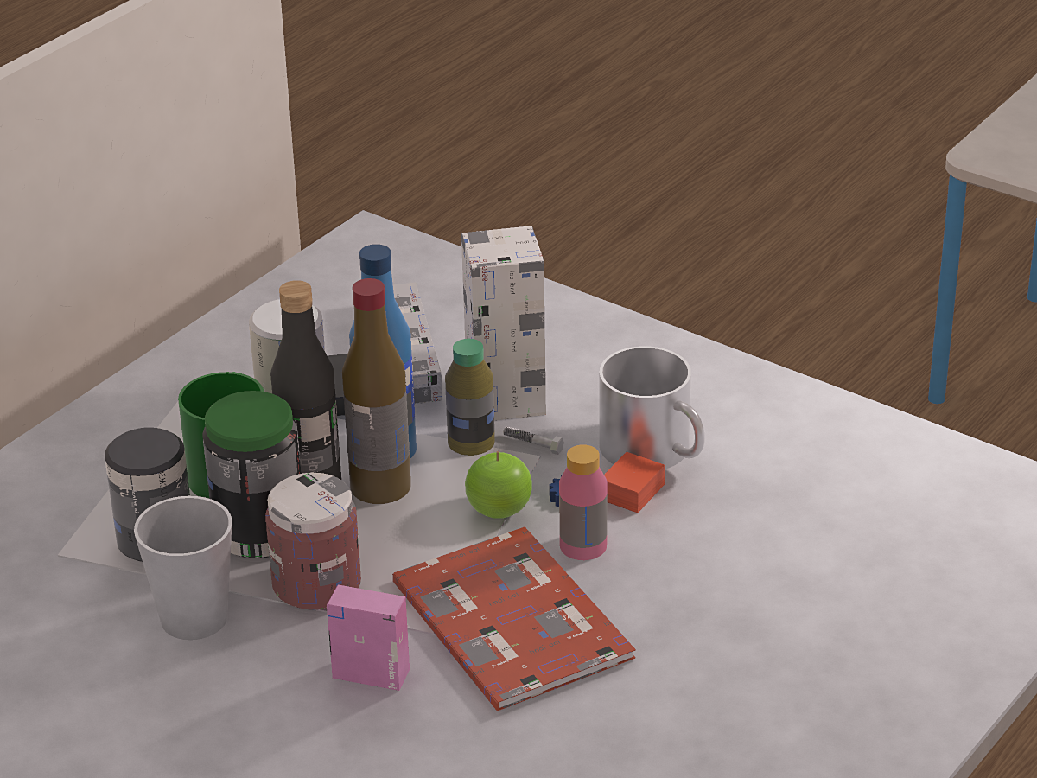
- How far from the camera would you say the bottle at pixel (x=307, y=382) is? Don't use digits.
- Seven feet
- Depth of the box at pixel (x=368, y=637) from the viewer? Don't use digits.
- Seven feet
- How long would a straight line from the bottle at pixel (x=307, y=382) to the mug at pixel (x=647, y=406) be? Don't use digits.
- One foot
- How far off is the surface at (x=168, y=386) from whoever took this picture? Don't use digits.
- Eight feet
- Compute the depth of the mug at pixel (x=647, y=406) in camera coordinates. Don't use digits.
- Eight feet
